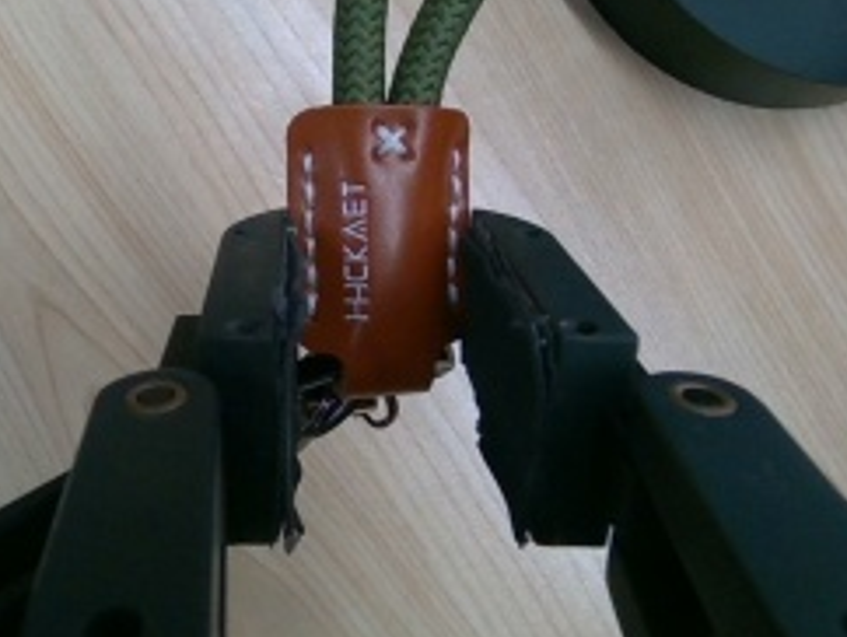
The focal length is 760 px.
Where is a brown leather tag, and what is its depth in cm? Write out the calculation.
Pixel: (376, 155)
Edge pixels: (378, 106), (378, 393)
Span in the image = 393 - 106 = 287 px
Actual span ~ 3.6 cm
Distance from the camera = focal length * actual span / span in the image = 760 * 3.6 / 287 = 9.5 cm
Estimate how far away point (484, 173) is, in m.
0.223
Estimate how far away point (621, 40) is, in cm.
23.0
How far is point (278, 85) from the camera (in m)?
0.219
